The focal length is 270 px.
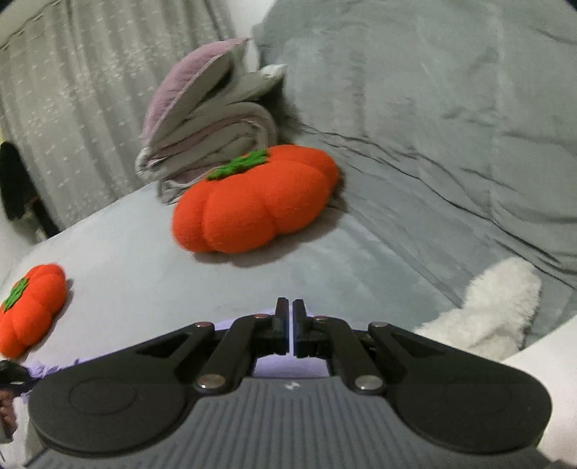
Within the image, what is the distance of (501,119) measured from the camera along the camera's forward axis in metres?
0.18

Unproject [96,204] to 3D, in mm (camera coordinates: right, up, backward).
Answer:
(-1866, 333, -2082)

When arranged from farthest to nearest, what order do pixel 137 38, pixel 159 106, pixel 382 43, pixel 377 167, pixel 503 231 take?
pixel 137 38
pixel 159 106
pixel 377 167
pixel 382 43
pixel 503 231

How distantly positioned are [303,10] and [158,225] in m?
0.78

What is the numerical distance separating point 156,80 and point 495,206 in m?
2.45

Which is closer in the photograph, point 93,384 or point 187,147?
point 93,384

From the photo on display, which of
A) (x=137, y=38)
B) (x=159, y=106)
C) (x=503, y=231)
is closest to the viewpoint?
(x=503, y=231)

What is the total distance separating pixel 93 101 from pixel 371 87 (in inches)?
96.53

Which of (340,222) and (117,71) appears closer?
(340,222)

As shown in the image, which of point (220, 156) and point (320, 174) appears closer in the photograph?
point (320, 174)

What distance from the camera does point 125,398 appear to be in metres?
0.04

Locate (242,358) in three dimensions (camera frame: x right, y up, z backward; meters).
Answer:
(-0.013, -0.033, -0.068)

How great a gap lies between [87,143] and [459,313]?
2.74 metres

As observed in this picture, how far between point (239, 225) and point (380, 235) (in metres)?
0.22

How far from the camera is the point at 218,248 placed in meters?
0.46

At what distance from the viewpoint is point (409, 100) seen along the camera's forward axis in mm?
311

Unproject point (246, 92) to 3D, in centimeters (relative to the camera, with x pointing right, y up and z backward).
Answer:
(-14.7, 49.7, -80.7)

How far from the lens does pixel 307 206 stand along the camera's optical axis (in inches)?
17.36

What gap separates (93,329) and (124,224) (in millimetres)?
587

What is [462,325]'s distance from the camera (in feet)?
0.55

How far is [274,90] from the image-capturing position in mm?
869

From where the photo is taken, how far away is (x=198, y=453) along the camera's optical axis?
3.3 cm

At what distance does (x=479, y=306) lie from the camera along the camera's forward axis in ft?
0.57
